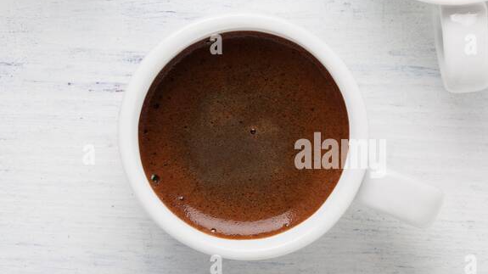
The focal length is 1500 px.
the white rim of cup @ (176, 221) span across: 73 mm.
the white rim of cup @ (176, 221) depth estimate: 444 mm.
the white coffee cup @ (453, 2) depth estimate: 448 mm.
